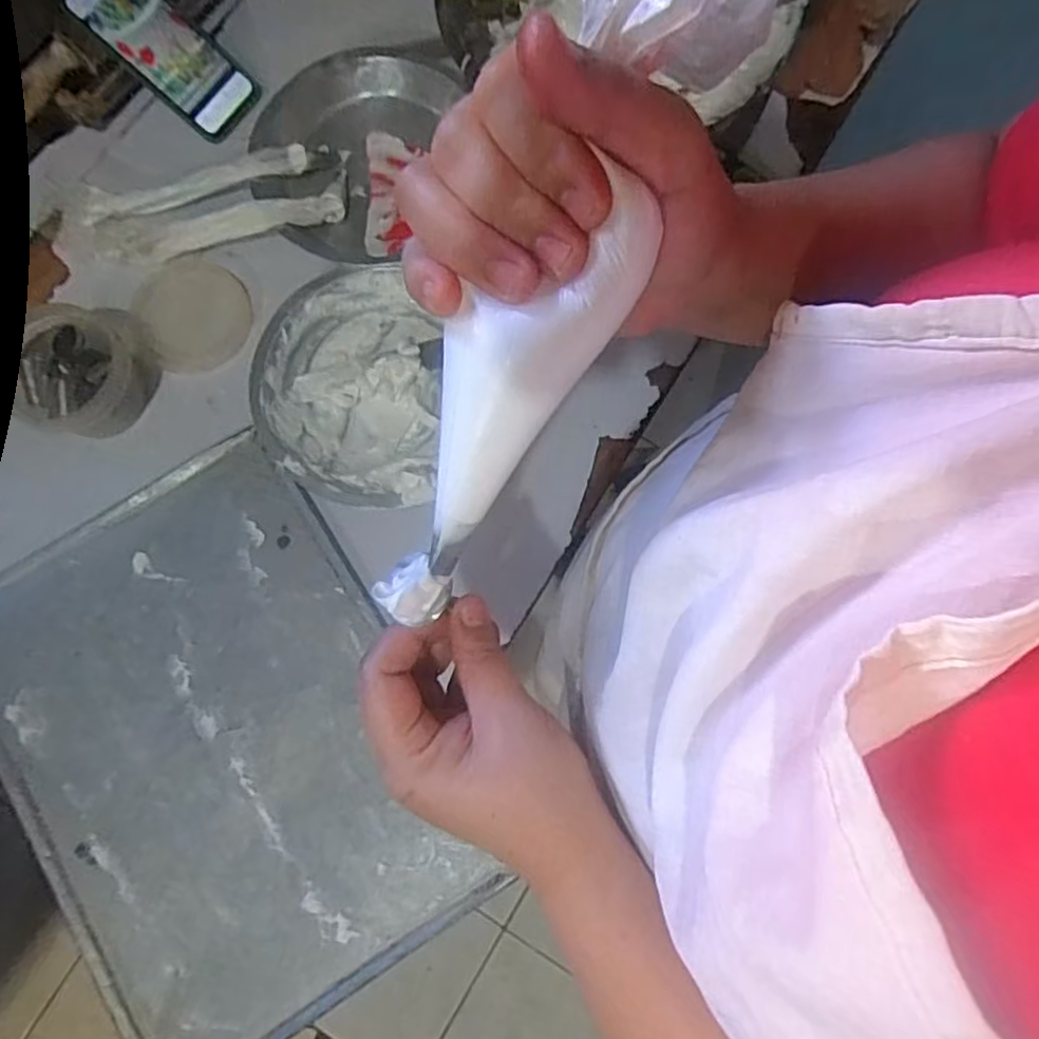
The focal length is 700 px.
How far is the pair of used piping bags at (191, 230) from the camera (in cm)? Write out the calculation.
Edge pixels: (51, 241), (345, 179)
True size ~ 29.0 cm
Apparent size = sqrt((345 - 51)**2 + (241 - 179)**2) = 300 px
Depth = focal length * true size / apparent size = 700 * 29.0 / 300 = 67.7 cm
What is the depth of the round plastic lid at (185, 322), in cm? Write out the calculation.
Edge pixels: (168, 263), (225, 364)
True size ~ 11.0 cm
Apparent size = sqrt((225 - 168)**2 + (364 - 263)**2) = 116 px
Depth = focal length * true size / apparent size = 700 * 11.0 / 116 = 66.4 cm
